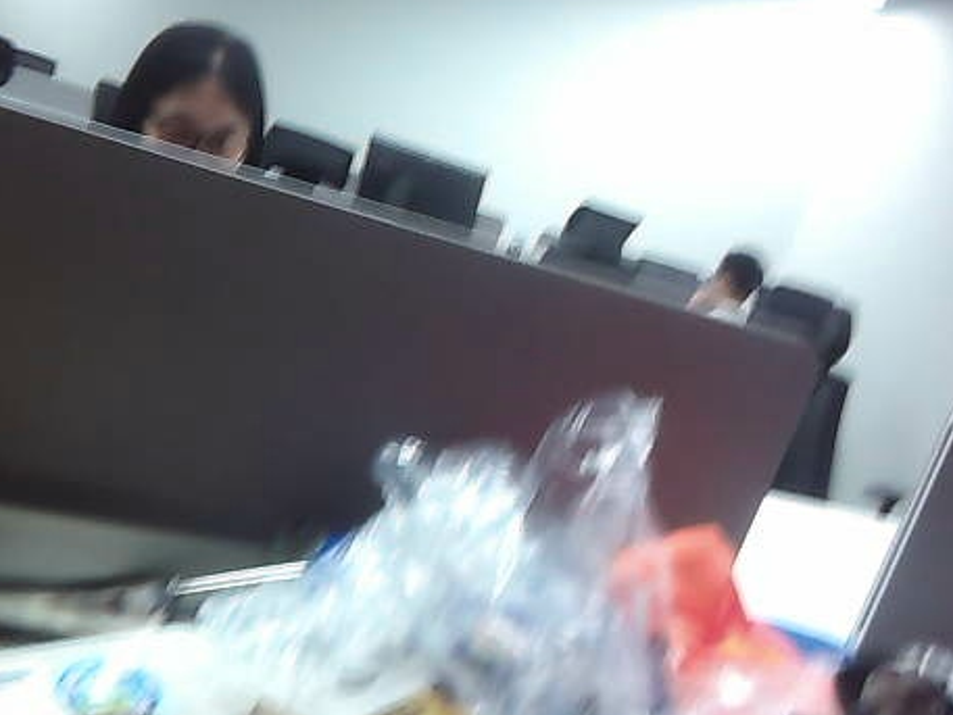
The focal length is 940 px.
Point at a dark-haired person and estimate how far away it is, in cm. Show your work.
Position in the image: (194, 90)
Edge pixels: (131, 65), (265, 106)
Size in pixels = sqrt((265 - 131)**2 + (106 - 65)**2) = 140 px
True size ~ 19.8 cm
Depth = focal length * true size / size in pixels = 940 * 19.8 / 140 = 132.9 cm
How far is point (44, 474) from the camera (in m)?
0.76
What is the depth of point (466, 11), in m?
4.30
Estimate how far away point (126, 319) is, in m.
0.74
